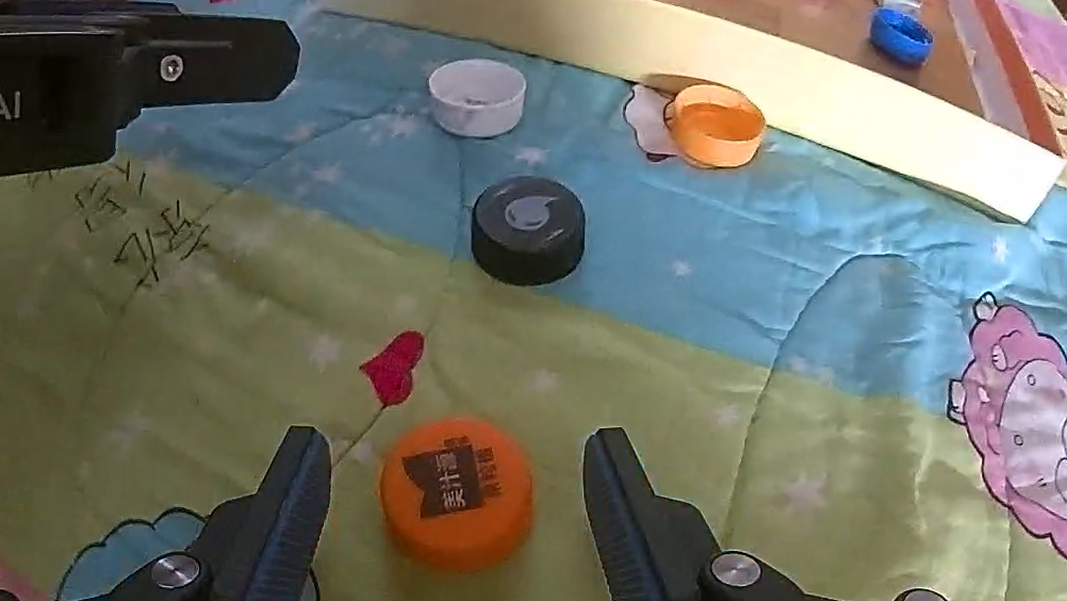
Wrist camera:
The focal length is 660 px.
> If this image loads line by line from the bottom up, which of the yellow-orange cap seen at column 717, row 125 or the black cap seen at column 528, row 228 appears on screen first?
the black cap
> If the camera image is displayed rotated a half-turn, which side, left or right, would the white cap seen at column 477, row 95 be on relative to the yellow-orange cap seen at column 717, row 125?
right
> Suppose someone pokes the blue cap seen at column 901, row 36 so it slides right in the picture; does it go toward the centre or away from the centre of the frame?
away from the centre
> Rotate the picture so its left edge becomes the top. Is the white cap seen at column 477, row 95 now above or below the blue cap seen at column 901, row 36?
above
> To focus on the white cap seen at column 477, row 95 instead of the orange printed cap seen at column 456, row 492, should a photographer set the lens farther or nearer?
farther
> Packing a shelf left to right in the order shown in the photo, does the orange printed cap seen at column 456, row 492 go in after or before the yellow-orange cap seen at column 717, row 125?
before
